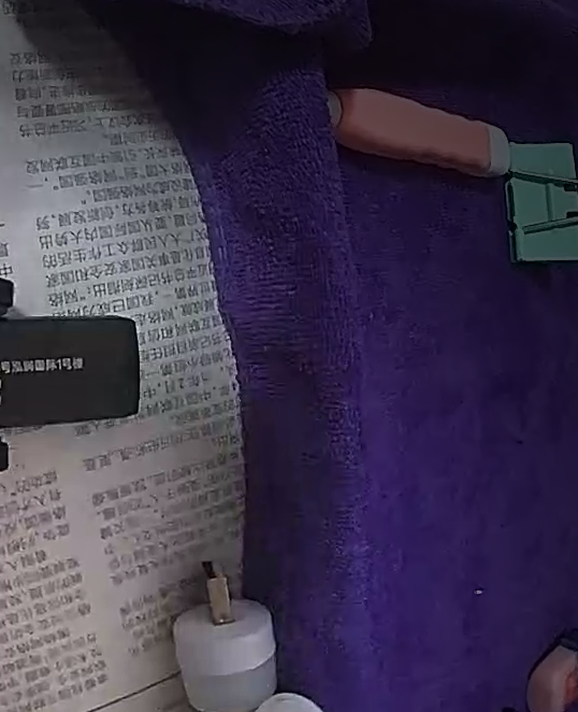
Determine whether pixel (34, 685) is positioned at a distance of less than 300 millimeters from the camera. yes
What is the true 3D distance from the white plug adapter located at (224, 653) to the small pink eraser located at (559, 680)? about 191 millimeters
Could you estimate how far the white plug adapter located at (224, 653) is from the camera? about 133 millimeters
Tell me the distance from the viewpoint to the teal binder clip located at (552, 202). about 214 millimeters
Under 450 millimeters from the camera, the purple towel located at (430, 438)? yes
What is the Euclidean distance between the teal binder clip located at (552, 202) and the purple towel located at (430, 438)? about 94 millimeters
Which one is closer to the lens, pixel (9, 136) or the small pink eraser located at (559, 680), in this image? pixel (9, 136)
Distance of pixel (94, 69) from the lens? about 130 millimeters
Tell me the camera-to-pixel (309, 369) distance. about 130 millimeters
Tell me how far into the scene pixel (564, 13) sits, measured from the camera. about 198 millimeters
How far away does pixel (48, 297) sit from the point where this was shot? about 127 millimeters
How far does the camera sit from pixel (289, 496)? about 141 millimeters
